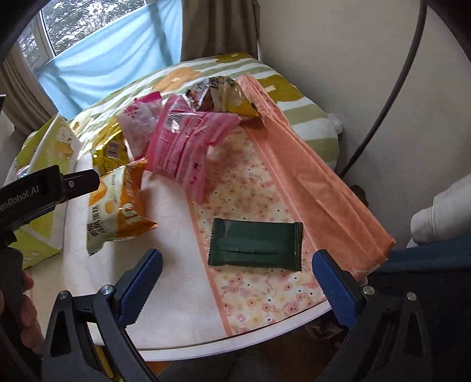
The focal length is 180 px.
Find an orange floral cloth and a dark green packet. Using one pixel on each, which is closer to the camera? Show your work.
Orange floral cloth: pixel (309, 188), depth ≈ 15.0 cm
Dark green packet: pixel (256, 245), depth ≈ 17.6 cm
Depths: 15.0 < 17.6
Closer to the camera: orange floral cloth
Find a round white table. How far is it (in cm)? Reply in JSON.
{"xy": [177, 294], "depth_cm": 16.1}
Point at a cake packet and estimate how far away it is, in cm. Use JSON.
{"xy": [118, 203], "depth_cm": 16.7}
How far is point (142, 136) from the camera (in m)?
0.246
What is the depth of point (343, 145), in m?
0.688
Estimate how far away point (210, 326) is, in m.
0.140
